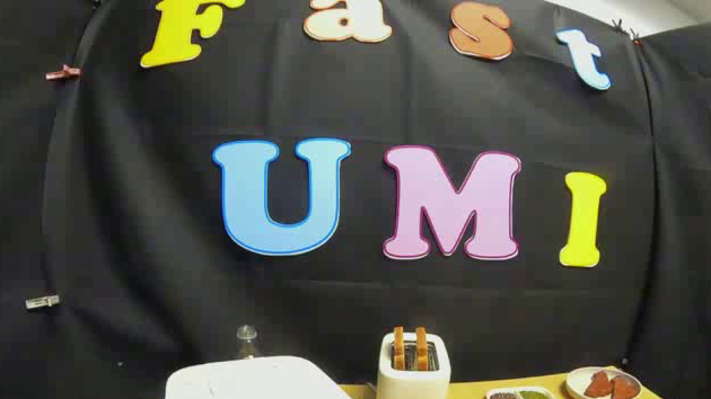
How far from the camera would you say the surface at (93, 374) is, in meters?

0.681 meters.

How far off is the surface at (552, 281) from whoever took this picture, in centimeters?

84.2 centimeters.

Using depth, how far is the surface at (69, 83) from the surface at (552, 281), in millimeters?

1537 millimeters.

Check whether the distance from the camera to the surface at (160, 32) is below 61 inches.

Yes.

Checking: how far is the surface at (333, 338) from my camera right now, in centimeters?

79.9 centimeters.

